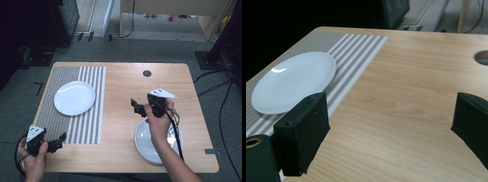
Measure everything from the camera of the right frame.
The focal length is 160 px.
**Estimate the distance between the camera and pixel [423, 58]. Reply in plain English.**
Looks like 0.353m.

**Estimate the distance between the camera and the plate at [293, 81]. Reply in plain English.**
Looks like 0.412m.

**Estimate the distance between the camera and pixel [252, 80]. Reply in plain English.**
Looks like 0.468m.

**Estimate the distance between the camera and pixel [340, 165]. Reply in plain English.**
Looks like 0.242m.

**Estimate the distance between the camera and pixel [390, 45]. Reply in plain English.**
Looks like 0.418m.

**Estimate the distance between the camera and pixel [264, 129]. Reply in plain English.**
Looks like 0.329m.

**Would you say pixel [470, 60] lies more than 0.65m from where the camera is?**
nope

**Can you estimate how far the plate at [293, 81] is from pixel [470, 60]? Reply in plain English.**
0.400m or so.

